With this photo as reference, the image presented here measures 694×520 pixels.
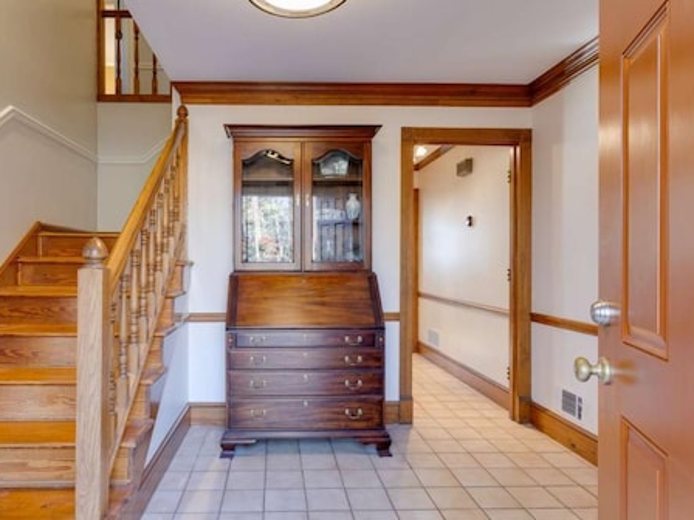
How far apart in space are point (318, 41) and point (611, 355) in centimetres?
223

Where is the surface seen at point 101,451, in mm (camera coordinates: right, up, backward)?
(-903, -704, -1545)

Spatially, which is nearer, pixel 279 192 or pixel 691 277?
pixel 691 277

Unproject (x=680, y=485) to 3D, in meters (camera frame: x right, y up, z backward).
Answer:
(0.50, -0.35, -0.76)

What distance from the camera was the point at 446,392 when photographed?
4.18 metres

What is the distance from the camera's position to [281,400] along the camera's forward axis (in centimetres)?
275

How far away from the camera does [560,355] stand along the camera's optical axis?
123 inches

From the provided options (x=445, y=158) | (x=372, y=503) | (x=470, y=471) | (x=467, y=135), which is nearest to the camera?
(x=372, y=503)

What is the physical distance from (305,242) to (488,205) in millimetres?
1827

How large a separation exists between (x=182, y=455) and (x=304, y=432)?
76 cm

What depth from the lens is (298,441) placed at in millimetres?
2959

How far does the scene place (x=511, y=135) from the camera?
347 centimetres

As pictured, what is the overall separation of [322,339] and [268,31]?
179cm

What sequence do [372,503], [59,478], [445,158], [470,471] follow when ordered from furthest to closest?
1. [445,158]
2. [470,471]
3. [372,503]
4. [59,478]

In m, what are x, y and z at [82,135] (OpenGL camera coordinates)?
(-2.26, 1.06, -3.62)

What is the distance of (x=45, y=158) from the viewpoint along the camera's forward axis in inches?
118

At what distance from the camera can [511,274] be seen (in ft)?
11.5

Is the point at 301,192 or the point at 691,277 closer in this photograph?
the point at 691,277

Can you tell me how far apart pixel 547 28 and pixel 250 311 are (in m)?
2.29

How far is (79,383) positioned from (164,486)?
3.45 ft

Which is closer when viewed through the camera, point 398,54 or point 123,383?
point 123,383

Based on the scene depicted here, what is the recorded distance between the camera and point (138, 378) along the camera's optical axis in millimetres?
1974

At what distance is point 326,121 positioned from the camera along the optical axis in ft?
10.7
